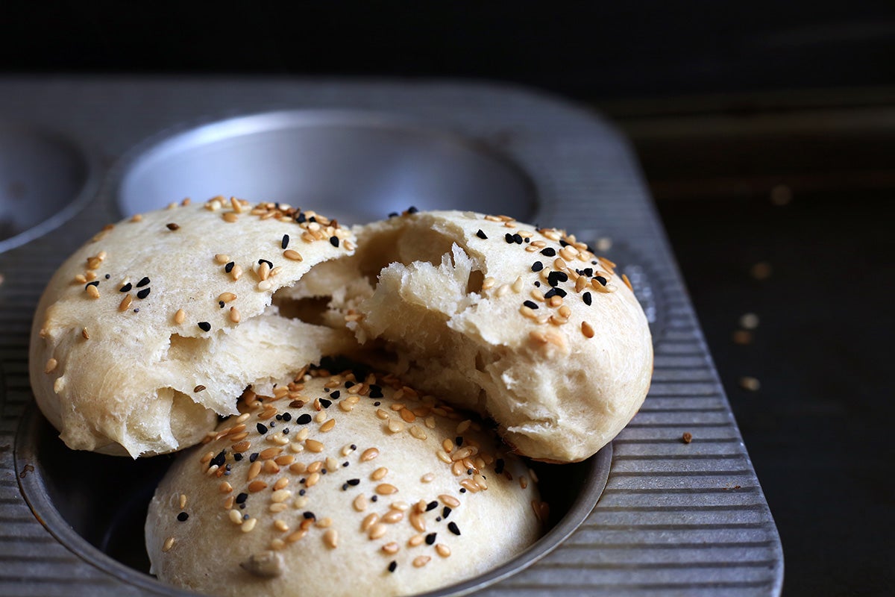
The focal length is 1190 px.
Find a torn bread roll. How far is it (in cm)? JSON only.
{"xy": [174, 322], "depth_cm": 19.3}
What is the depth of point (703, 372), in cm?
22.6
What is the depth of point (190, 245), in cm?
20.3
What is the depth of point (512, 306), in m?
0.192
